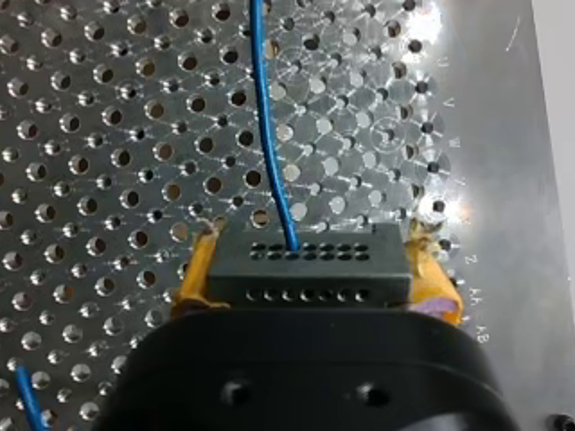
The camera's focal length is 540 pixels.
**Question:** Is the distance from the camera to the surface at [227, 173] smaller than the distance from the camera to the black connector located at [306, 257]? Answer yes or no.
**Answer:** No.

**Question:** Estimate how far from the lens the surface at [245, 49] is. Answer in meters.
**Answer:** 0.263 m.

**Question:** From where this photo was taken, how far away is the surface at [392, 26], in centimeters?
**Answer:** 26.5 cm.

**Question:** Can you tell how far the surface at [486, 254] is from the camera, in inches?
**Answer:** 10.8 in.

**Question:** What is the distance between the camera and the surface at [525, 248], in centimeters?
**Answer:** 27.4 cm.

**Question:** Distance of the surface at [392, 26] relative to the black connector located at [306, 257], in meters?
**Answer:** 0.190 m.

